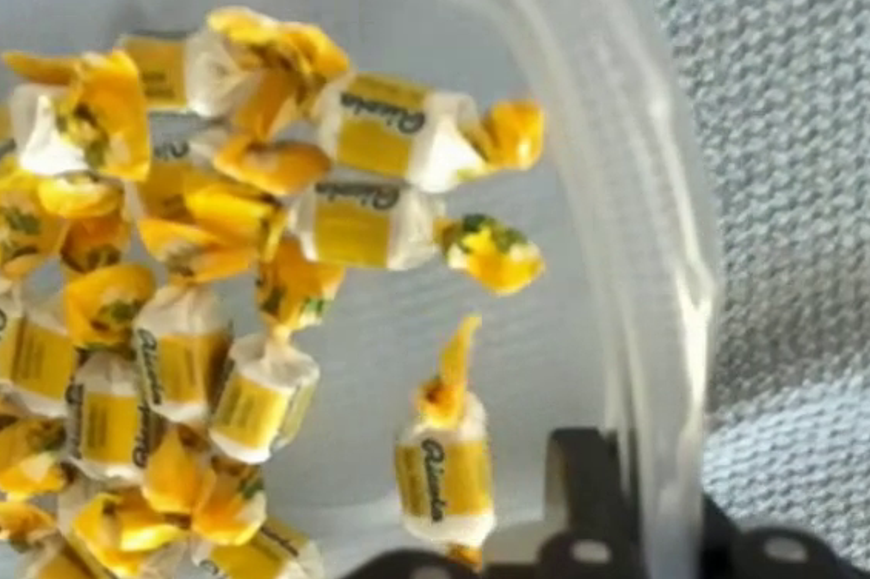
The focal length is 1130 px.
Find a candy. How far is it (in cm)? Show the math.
Position in the image: (404, 131)
Edges: (316, 117), (539, 156)
Span in pixels = √((539 − 316)² + (156 − 117)²) = 226 px
Actual span ≈ 3.6 cm
Depth = focal length × actual span ÷ span in pixels = 1130 × 3.6 ÷ 226 = 18.0 cm
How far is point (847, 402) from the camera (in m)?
0.264
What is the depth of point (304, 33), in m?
0.180
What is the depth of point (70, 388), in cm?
19.9
